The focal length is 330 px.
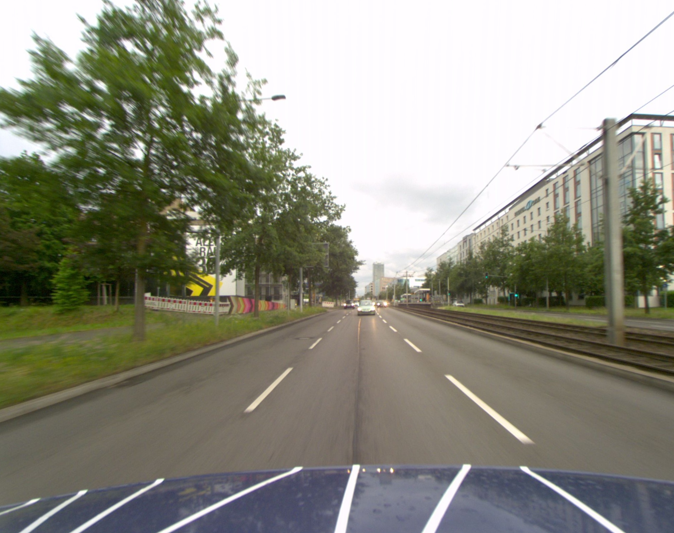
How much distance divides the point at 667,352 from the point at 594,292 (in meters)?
43.9

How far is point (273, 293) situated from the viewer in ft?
213

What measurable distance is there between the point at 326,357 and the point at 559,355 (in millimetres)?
6596

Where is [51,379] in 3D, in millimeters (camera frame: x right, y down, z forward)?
(-5194, 2072, 6132)

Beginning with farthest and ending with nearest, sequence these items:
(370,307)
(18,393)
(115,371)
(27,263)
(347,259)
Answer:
(347,259)
(370,307)
(27,263)
(115,371)
(18,393)

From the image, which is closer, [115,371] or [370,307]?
[115,371]

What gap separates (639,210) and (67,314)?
145 feet

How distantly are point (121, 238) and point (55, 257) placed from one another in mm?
17857

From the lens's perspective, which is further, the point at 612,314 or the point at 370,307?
the point at 370,307

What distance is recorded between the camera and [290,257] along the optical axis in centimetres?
1915

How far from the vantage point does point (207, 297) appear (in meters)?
29.5

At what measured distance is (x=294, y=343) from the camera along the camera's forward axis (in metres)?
12.6

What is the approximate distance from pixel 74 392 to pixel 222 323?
9.97 m

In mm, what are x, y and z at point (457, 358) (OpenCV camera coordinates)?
(3278, 2470, 8427)

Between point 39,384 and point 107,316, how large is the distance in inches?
686

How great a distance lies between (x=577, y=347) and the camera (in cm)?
997

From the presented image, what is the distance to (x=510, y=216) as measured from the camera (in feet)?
255

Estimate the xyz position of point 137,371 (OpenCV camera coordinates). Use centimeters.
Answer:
(-455, 242, 760)

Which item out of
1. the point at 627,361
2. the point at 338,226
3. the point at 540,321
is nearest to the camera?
the point at 627,361

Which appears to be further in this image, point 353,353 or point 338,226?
point 338,226

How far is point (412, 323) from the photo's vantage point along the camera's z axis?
19721mm

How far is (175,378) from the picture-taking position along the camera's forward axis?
24.4 ft

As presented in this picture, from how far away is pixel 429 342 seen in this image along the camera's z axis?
11581 millimetres
